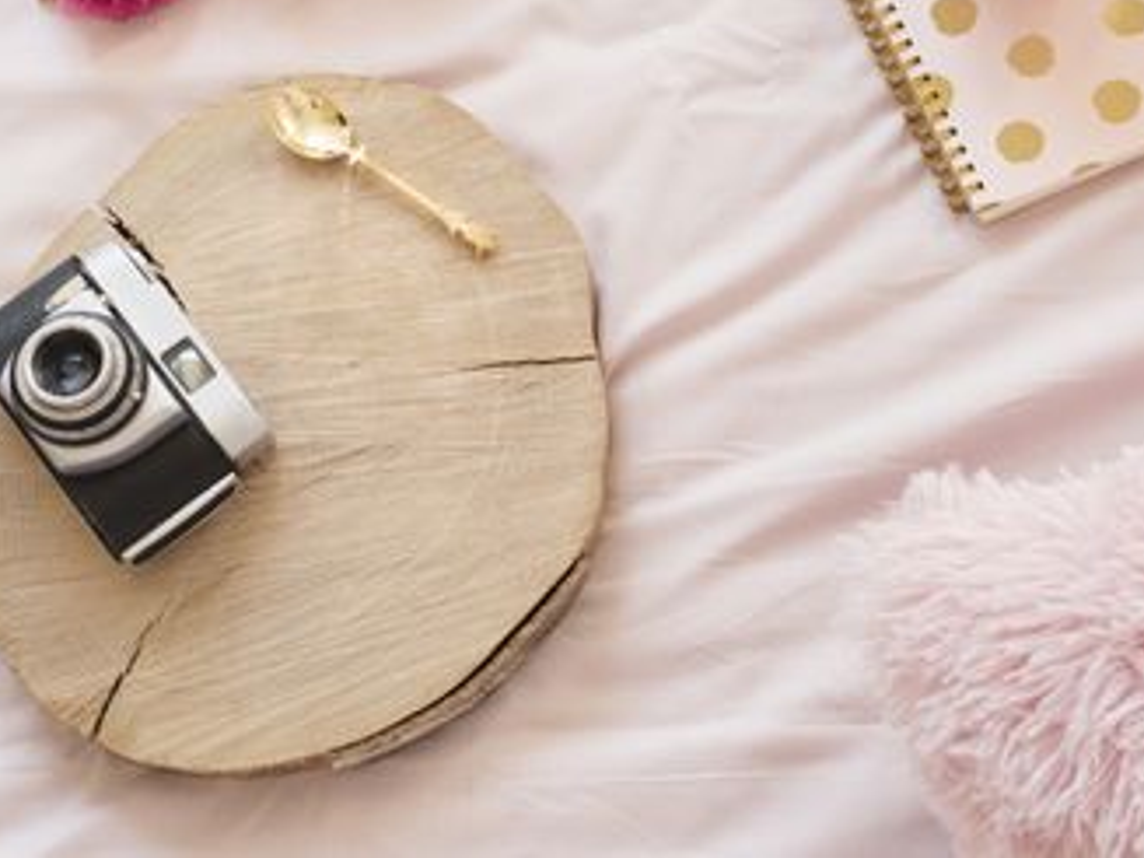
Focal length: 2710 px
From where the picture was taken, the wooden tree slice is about 1.093 m away.
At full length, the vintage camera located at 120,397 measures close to 0.112 m.
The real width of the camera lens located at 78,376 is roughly 0.049 m.
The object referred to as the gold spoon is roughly 0.114 m long.
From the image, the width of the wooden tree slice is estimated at 0.285 m.
